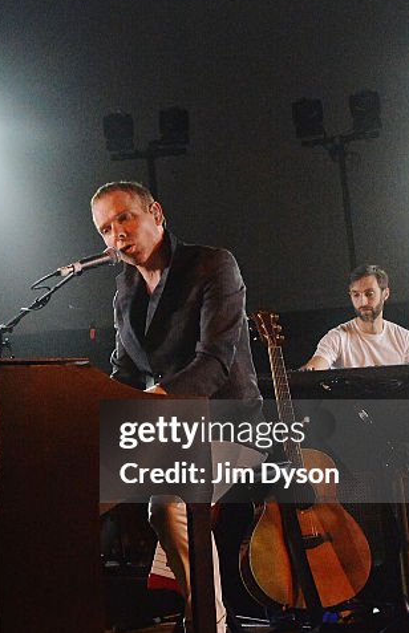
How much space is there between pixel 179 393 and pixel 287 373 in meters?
1.29

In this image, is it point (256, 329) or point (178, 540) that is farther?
point (256, 329)

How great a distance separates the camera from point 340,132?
6809 millimetres

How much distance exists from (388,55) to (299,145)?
3.02ft

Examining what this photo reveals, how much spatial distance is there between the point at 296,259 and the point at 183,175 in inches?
39.0

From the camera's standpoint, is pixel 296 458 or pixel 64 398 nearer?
pixel 64 398

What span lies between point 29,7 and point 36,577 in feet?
18.9

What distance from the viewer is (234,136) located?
22.3ft

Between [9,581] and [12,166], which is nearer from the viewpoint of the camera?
[9,581]

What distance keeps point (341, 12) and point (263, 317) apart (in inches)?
154

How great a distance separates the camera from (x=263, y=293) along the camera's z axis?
22.2ft

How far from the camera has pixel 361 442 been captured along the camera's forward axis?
4061 mm

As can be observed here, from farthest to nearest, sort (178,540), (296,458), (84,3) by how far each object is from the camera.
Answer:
(84,3) → (296,458) → (178,540)

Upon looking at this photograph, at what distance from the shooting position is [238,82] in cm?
681

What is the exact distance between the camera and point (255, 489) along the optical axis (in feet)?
11.3

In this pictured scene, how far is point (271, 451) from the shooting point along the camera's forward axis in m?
3.45

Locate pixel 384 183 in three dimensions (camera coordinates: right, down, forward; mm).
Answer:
(1266, -935, 6788)

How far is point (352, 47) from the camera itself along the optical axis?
22.3ft

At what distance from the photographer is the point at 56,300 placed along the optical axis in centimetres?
682

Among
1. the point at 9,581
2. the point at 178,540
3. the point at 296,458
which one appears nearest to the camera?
the point at 9,581

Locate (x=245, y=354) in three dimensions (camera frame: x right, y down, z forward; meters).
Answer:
(0.12, 0.11, 2.83)

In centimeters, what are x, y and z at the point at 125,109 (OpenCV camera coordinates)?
(-56, -148, 685)

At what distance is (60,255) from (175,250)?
4138 millimetres
